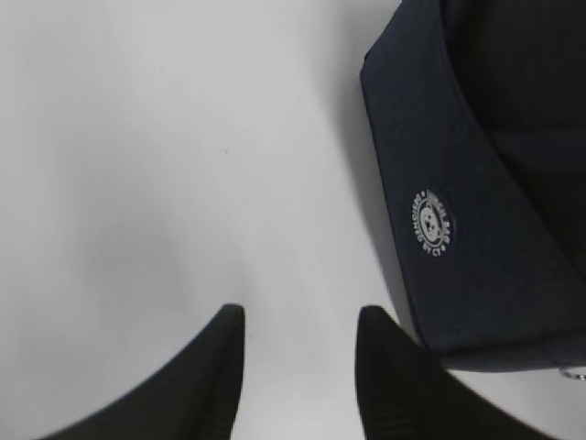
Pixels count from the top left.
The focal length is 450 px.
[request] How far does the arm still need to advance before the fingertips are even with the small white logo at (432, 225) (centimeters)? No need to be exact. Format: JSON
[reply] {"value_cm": 12}
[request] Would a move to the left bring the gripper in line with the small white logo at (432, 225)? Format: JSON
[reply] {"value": false}
